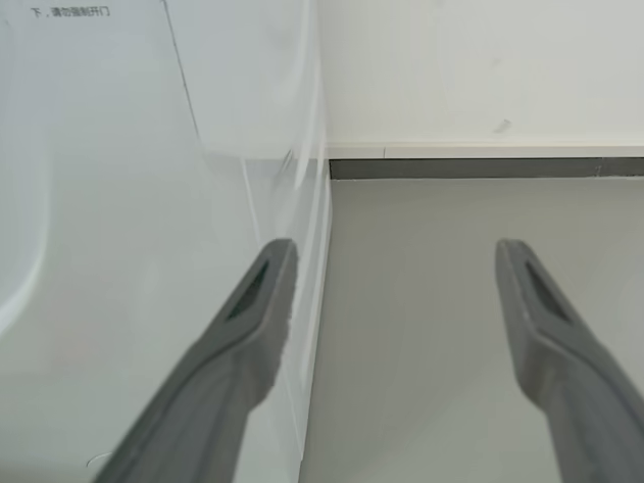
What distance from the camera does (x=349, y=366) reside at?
638mm

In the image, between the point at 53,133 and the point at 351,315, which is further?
the point at 351,315

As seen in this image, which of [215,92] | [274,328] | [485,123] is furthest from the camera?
[485,123]

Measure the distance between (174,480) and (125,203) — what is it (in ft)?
0.696

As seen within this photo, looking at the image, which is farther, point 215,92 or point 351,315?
point 351,315

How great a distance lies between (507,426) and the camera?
549 mm

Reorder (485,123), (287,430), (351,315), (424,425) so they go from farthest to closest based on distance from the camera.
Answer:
1. (485,123)
2. (351,315)
3. (424,425)
4. (287,430)

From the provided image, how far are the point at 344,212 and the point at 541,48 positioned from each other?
421 millimetres

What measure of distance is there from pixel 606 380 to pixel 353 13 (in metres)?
0.789

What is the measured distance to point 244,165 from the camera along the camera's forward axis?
0.999 ft

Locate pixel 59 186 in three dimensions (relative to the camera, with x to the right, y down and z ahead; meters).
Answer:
(-0.124, -0.026, 0.254)

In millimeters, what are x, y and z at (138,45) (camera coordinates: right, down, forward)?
(-72, -77, 204)

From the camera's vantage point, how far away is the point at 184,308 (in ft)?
1.004

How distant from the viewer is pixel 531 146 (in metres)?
0.843

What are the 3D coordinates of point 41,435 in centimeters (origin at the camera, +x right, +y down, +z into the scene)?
(-21.7, 15.1, 42.0)

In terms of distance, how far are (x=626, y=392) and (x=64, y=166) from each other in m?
0.246

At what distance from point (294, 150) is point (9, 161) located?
0.868 ft

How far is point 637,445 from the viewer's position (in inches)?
2.46

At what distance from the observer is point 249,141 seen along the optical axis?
320mm

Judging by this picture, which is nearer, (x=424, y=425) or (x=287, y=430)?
(x=287, y=430)

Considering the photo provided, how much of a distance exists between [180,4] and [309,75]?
42.6cm

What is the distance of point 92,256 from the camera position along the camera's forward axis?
28.3 cm

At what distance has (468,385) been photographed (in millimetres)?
594
